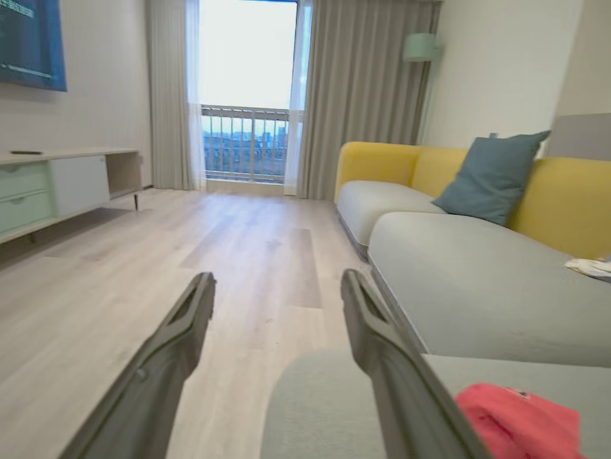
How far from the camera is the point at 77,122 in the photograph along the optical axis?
86.43 inches

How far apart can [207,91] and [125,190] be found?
1.873 m

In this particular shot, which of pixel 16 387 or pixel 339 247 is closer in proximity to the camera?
pixel 16 387

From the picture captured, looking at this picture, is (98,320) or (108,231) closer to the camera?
(98,320)

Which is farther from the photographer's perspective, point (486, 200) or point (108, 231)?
point (108, 231)

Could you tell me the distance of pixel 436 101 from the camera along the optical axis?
3.439 metres

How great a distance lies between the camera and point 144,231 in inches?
81.58

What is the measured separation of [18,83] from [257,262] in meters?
1.665

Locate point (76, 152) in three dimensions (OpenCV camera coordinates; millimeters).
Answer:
(-1360, -461, 1750)

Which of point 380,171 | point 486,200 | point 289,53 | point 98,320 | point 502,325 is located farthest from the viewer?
point 289,53

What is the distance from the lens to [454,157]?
2.166m

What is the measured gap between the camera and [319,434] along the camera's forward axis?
353mm

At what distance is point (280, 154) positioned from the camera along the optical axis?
396.5 cm

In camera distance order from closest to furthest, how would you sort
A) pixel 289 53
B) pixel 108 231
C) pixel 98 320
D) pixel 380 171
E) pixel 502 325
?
1. pixel 502 325
2. pixel 98 320
3. pixel 108 231
4. pixel 380 171
5. pixel 289 53

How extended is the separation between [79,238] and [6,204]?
56.6 cm

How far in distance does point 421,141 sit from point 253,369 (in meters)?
3.440

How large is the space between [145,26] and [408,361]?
4125mm

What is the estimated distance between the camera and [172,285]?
1.375 metres

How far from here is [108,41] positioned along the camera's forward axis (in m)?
2.509

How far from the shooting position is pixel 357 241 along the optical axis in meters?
1.899

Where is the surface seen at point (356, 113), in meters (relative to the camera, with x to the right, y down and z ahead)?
(0.583, -1.349, 3.756)

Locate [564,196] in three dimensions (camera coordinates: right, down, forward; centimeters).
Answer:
(97.5, -12.6, 127.2)

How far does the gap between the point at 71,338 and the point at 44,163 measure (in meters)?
1.026
